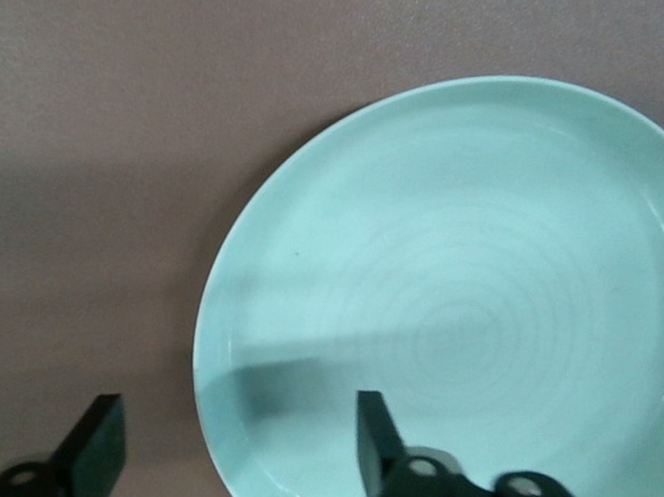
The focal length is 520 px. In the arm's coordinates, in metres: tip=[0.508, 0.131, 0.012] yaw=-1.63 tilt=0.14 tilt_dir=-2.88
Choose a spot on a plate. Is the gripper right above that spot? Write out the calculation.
Plate: at (474, 251)
Where the gripper would land: (241, 379)
Gap right in the picture ≈ 0.082 m
Gap up in the picture ≈ 0.044 m
Picture right, in the arm's axes = (cos(yaw), sin(yaw)) = (cos(-1.63), sin(-1.63)) = (-0.059, -0.998)
Picture up, in the arm's axes = (-sin(yaw), cos(yaw)) = (0.998, -0.059)
Move = gap right × picture right + gap up × picture up = 0.082 × (-0.059, -0.998) + 0.044 × (0.998, -0.059) = (0.039, -0.084) m
Target = tip + move = (0.508, 0.131) + (0.039, -0.084) = (0.547, 0.047) m
Length of the move = √(0.039² + (-0.084)²) = 0.093 m
Lined up (within 0.02 m)? 0.093 ≥ 0.02, so no
